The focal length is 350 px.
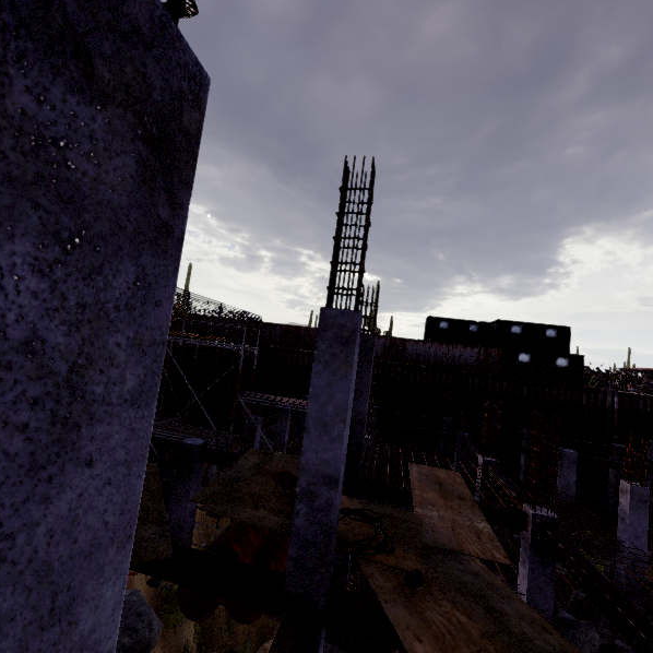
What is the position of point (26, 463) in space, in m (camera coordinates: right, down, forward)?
(-0.48, 0.22, 0.55)

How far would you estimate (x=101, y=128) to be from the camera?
61cm

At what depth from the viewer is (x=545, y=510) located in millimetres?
9240

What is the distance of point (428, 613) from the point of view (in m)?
5.02

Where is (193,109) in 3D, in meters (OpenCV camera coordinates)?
(-0.33, -0.54, 0.86)

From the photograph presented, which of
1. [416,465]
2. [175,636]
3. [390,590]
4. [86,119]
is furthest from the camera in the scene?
[175,636]

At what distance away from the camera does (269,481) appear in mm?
8853

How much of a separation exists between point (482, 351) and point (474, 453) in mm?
16003

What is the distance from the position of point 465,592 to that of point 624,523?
1179 centimetres

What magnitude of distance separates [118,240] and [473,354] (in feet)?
107

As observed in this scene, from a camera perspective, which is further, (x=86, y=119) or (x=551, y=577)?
(x=551, y=577)

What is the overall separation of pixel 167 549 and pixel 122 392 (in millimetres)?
6334

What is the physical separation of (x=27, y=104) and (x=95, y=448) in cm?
59

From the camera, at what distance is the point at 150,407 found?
2.72 feet

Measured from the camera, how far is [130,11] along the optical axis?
643 millimetres

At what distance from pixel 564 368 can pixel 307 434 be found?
3106cm

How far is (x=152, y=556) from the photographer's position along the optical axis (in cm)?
540

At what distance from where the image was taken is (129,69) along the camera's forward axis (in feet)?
2.15

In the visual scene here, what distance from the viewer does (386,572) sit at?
5.82 metres

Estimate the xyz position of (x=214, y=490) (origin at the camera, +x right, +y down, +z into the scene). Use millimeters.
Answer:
(-2564, 3756, 8008)

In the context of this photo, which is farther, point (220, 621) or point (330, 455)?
point (220, 621)

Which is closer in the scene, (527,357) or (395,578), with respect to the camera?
(395,578)

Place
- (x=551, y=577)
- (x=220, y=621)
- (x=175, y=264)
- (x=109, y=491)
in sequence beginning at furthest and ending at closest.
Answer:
1. (x=220, y=621)
2. (x=551, y=577)
3. (x=175, y=264)
4. (x=109, y=491)
